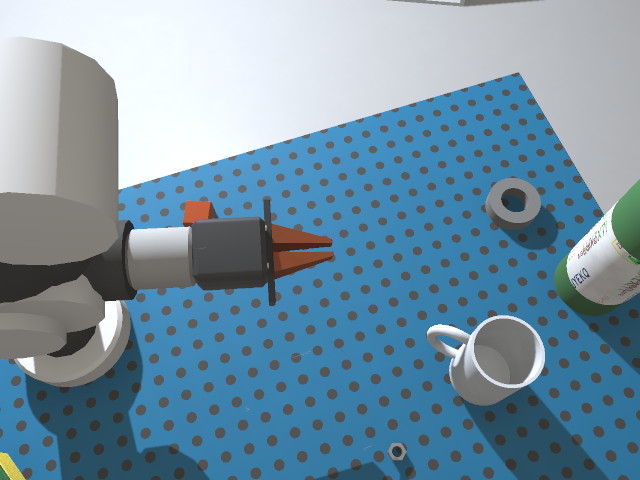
1. Range to the mug at (495,354)? Tell me briefly.
It's 62.4 centimetres away.
2. Given the surface at (590,155) and the surface at (168,234), return the one closer to the camera. Tell me briefly.
The surface at (168,234) sits closer.
3. From this vantage point, how far off is the surface at (470,354)? Tell me briefly.
52.5 centimetres.
4. Estimate how far from the lens the surface at (171,281) is. Tell me briefly.
Close to 50.3 centimetres.
5. Please identify which of the surface at (586,271) and the surface at (142,272) is nearest the camera. Tell me briefly.
The surface at (142,272) is closer to the camera.
6. How far off is the surface at (196,203) from whoever took this picture? Tell me briefly.
Roughly 67.8 centimetres.
